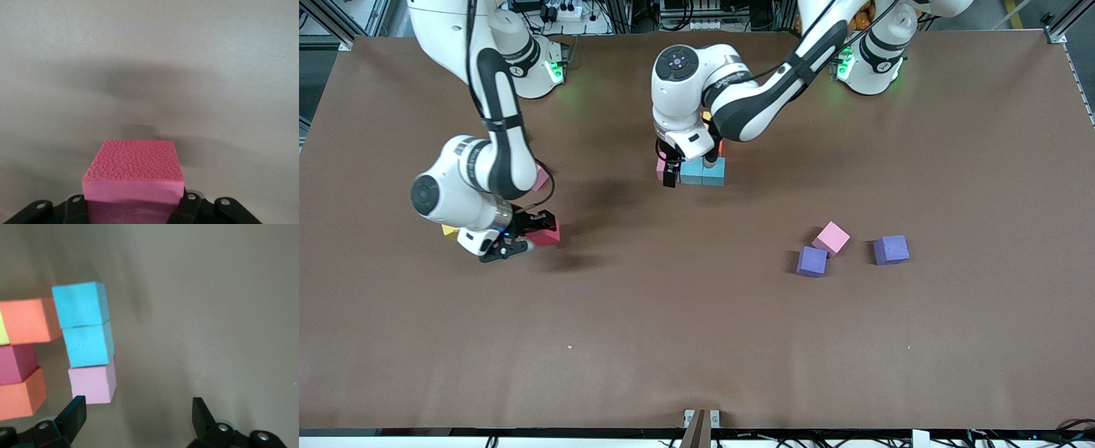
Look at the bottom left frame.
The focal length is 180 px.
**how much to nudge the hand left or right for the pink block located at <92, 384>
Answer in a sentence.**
I need to move sideways to line up with the pink block located at <92, 384>, and the move is 0.078 meters left.

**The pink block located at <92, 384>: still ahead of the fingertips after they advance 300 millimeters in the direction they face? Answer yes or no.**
no

